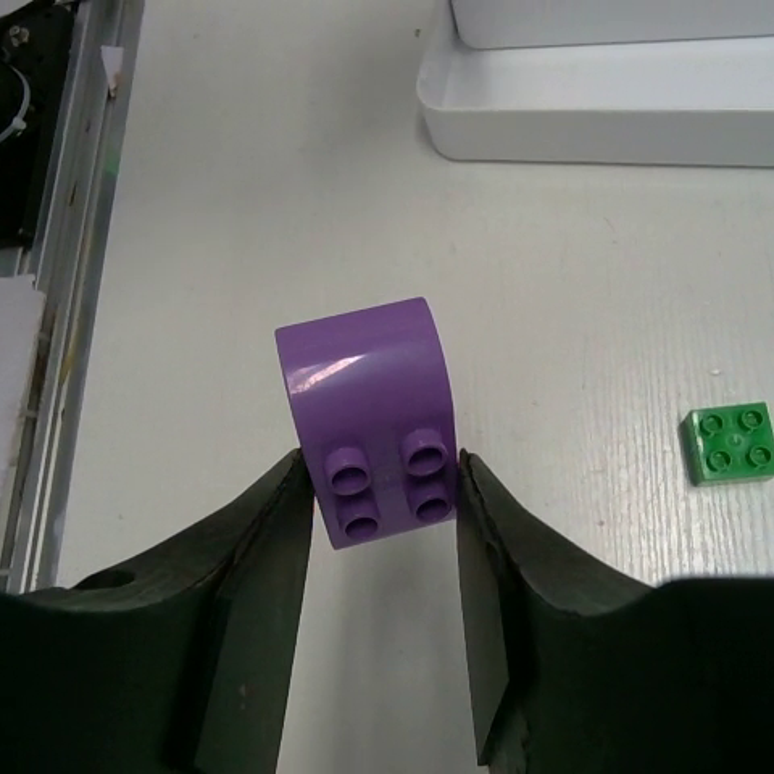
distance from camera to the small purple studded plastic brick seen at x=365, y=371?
around 12.0 centimetres

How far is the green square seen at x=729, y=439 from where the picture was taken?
around 27.0 centimetres

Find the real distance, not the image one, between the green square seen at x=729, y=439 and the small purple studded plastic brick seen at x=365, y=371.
around 21.0 centimetres

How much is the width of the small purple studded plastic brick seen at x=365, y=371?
around 3.1 centimetres

